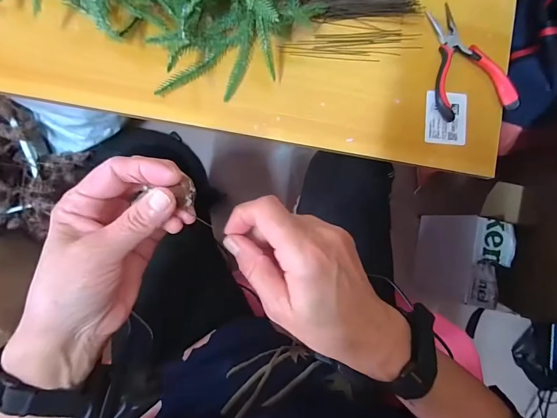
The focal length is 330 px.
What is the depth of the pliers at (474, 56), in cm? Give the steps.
Edge pixels: (427, 11), (449, 122)
Physical size across the view ~ 12.5 cm
Apparent size = sqrt((449 - 427)**2 + (122 - 11)**2) = 113 px
Distance from the camera = focal length * physical size / apparent size = 330 * 12.5 / 113 = 36.5 cm
